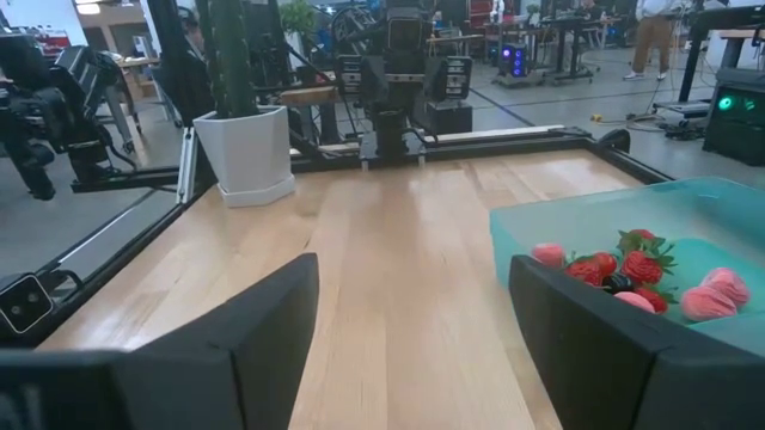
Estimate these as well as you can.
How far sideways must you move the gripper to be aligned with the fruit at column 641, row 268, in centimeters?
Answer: 18.9cm to the right
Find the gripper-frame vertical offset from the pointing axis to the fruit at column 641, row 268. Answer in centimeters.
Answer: 8.8cm down
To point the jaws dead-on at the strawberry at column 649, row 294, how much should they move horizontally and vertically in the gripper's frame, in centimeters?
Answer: 19.0cm to the right; 10.3cm down
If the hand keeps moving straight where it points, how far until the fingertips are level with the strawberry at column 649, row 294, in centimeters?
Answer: roughly 15.4cm
